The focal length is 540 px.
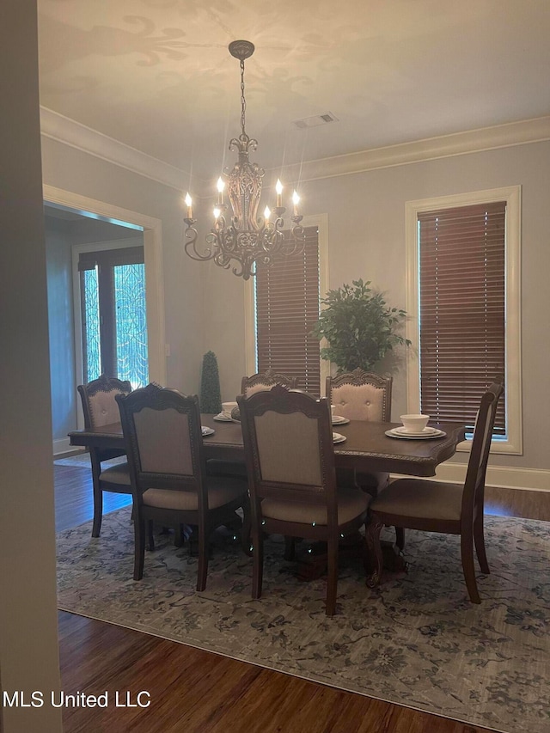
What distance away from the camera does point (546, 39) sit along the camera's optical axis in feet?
10.7

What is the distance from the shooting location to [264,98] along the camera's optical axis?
3.94m

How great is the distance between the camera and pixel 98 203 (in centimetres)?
464

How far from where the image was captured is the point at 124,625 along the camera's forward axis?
99.3 inches

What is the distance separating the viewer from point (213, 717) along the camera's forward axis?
73.9 inches

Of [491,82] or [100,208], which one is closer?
[491,82]

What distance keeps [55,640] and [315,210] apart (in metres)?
4.91

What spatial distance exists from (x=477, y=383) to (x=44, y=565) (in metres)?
4.39

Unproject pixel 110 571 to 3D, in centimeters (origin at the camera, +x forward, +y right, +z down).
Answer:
(315, -96, 119)

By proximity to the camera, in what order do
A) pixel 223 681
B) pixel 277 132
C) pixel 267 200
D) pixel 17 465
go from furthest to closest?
pixel 267 200 > pixel 277 132 > pixel 223 681 > pixel 17 465

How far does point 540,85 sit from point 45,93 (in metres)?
3.53

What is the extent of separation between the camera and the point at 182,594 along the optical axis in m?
2.83

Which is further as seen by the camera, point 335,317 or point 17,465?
point 335,317

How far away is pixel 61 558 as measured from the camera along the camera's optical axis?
3.34m

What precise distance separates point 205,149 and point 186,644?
4120 millimetres

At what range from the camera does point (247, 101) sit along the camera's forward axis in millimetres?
3990

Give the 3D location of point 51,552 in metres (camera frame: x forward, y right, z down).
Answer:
(1.19, -0.49, 0.41)

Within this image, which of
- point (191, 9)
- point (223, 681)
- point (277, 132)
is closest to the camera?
point (223, 681)

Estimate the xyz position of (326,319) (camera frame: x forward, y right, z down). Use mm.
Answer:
(5059, 486, -442)

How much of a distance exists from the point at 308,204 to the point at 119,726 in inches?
187

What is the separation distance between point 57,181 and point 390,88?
2612mm

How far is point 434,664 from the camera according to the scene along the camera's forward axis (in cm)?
214

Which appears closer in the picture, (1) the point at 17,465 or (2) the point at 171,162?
(1) the point at 17,465
